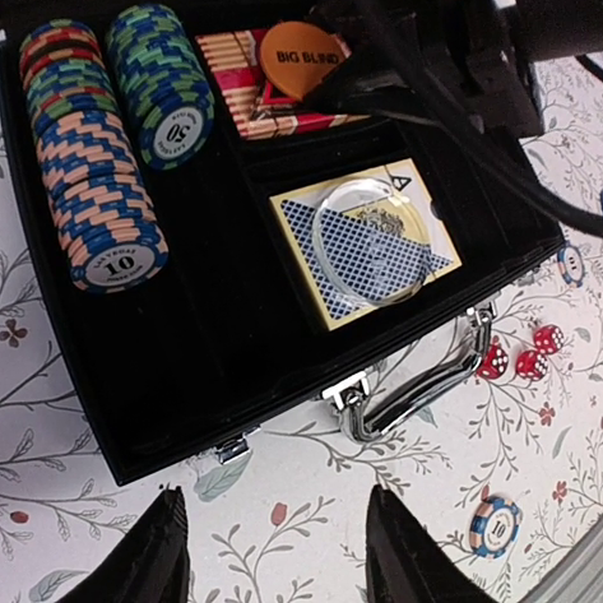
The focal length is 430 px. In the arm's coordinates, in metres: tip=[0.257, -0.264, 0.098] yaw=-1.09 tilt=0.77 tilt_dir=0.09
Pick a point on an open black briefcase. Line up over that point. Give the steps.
Open black briefcase: pixel (128, 406)
Spot straight below the gripper: (204, 459)
Gap right in the picture ≈ -0.034 m
Gap up in the picture ≈ 0.023 m
Picture right, in the arm's axes = (cos(yaw), sin(yaw)) = (cos(-1.09), sin(-1.09)) = (0.462, -0.887)
Picture up, in the arm's axes = (-sin(yaw), cos(yaw)) = (0.887, 0.462)
Move = gap right × picture right + gap up × picture up = -0.034 × (0.462, -0.887) + 0.023 × (0.887, 0.462) = (0.005, 0.041) m
Goal = tip + move = (0.257, -0.264) + (0.005, 0.041) = (0.262, -0.223) m
Distance to move = √(0.005² + 0.041²) = 0.041 m
Lined up before moving (within 0.02 m)? 0.041 ≥ 0.02, so no
